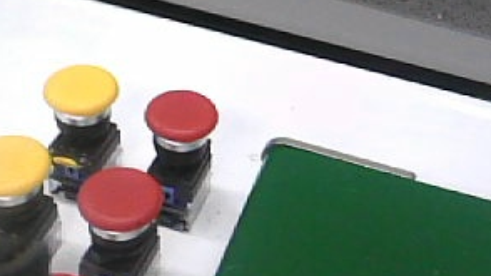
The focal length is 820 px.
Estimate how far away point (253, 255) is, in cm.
37.2
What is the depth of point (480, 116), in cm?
57.8
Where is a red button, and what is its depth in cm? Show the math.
Location: (176, 114)
Edge pixels: (146, 116), (217, 116)
Size in the image = 217 - 146 = 71 px
Real size: about 3.7 cm
Depth = focal length * real size / size in the image = 820 * 3.7 / 71 = 42.7 cm
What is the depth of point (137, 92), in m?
0.544
